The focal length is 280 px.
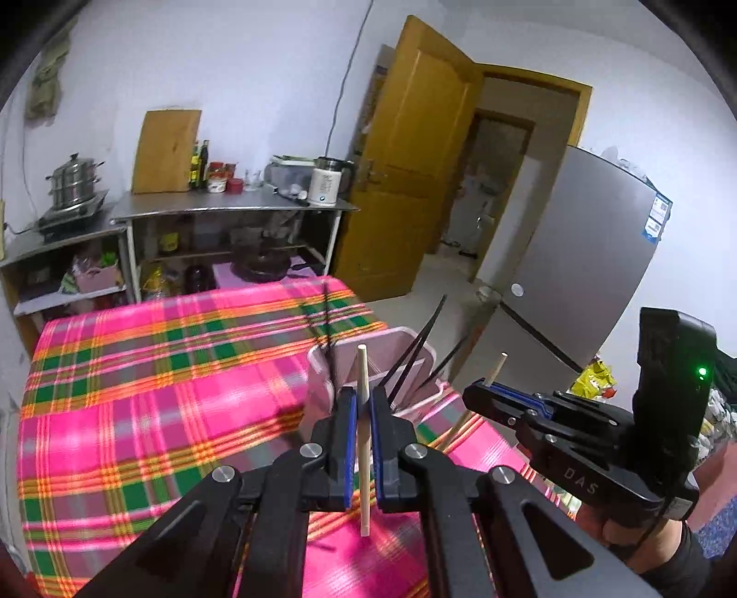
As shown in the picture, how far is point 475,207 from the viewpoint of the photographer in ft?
11.775

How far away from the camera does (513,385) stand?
44.43 inches

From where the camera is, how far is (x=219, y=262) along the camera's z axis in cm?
140.3

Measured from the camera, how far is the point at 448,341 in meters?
1.969

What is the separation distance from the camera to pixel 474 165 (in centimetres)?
312.5

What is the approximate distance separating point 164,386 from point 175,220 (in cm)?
120.8

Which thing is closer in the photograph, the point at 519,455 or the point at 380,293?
the point at 519,455

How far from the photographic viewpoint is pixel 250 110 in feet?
3.632

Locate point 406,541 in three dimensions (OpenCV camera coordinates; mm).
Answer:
(50, 262, 260)

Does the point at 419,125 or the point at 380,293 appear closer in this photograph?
the point at 419,125

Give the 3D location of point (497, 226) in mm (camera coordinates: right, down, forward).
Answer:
(1434, -1036, 2718)

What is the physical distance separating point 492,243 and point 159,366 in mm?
3146

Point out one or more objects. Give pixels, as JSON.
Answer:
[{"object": "wooden stick", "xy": [364, 414]}]

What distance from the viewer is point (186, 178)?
1.076 metres

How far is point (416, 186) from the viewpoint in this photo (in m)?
1.663

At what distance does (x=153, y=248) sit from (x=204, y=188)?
1.351 ft

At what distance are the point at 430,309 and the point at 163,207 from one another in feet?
6.511
